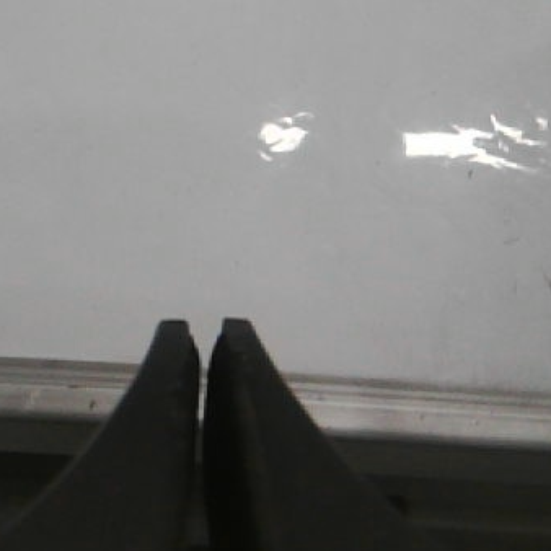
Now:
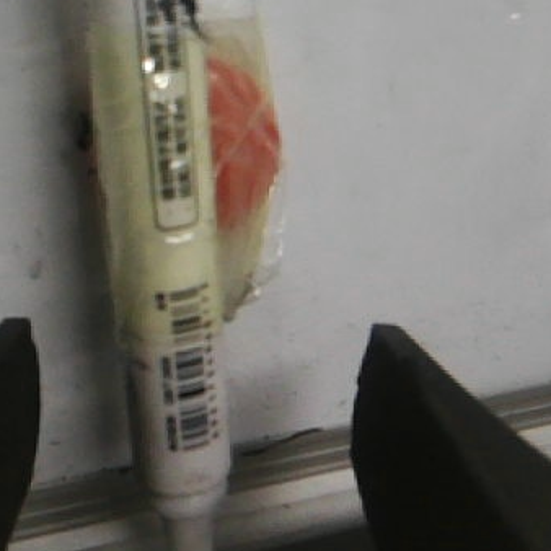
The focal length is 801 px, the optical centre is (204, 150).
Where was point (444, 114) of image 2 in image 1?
out of view
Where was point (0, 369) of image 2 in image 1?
on the gripper
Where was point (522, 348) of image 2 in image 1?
out of view
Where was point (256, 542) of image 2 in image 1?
out of view
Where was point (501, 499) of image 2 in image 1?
on the gripper
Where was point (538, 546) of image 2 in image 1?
on the gripper
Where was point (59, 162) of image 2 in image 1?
out of view
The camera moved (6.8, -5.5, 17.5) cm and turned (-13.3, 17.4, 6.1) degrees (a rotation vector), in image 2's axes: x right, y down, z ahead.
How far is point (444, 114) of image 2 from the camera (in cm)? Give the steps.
Match in image 1: out of view, so can't triangulate
Depth by eye ≈ 14.7 cm
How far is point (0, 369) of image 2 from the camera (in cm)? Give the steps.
Match in image 1: it moves with the camera, so can't triangulate
Depth by eye ≈ 9.4 cm
